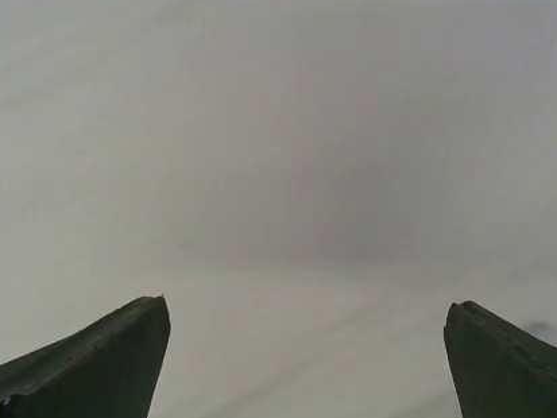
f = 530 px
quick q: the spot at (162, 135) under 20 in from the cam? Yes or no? Yes.
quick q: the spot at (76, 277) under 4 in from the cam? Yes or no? No.
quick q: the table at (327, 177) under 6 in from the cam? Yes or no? No.
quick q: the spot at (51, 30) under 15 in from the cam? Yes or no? Yes.
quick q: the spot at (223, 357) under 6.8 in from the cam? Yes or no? No.
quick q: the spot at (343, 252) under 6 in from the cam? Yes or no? No.
